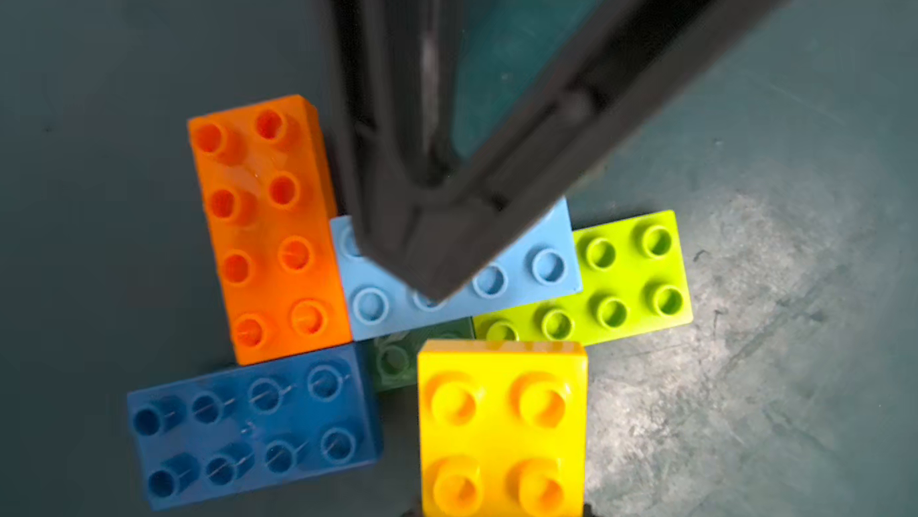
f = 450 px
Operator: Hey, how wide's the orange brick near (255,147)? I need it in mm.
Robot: 32 mm.
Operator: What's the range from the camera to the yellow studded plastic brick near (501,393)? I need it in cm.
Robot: 8.5 cm.
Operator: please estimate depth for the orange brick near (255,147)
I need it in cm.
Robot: 11.6 cm.
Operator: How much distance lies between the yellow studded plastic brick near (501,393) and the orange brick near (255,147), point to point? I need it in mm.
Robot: 89 mm.
